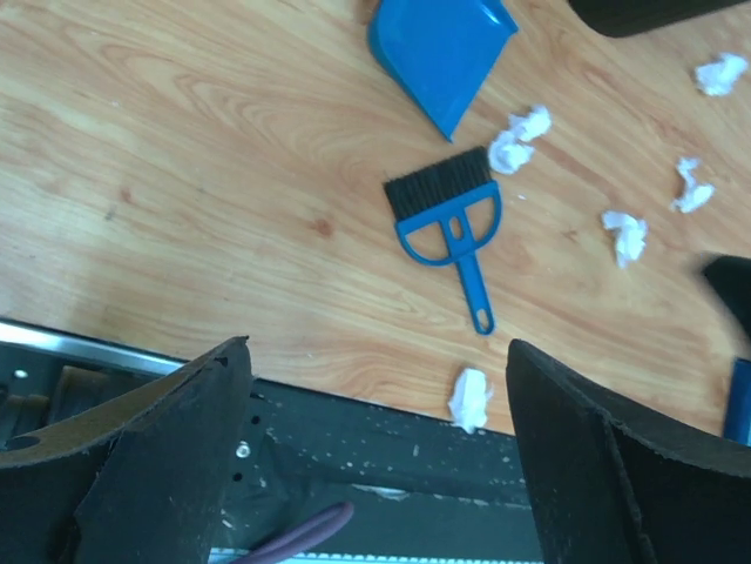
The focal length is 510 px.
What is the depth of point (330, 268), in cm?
37.8
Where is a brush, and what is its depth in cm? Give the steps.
Location: (432, 196)
Endpoints: (432, 164), (489, 334)
Span in pixels = √((489 − 432)² + (334 − 164)²) = 179 px
Actual span ≈ 15.8 cm
Depth = focal length × actual span / span in pixels = 510 × 15.8 / 179 = 45.0 cm
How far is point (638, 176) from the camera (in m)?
0.545
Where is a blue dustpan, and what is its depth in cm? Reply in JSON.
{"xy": [435, 40], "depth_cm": 40.3}
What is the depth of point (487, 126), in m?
0.440
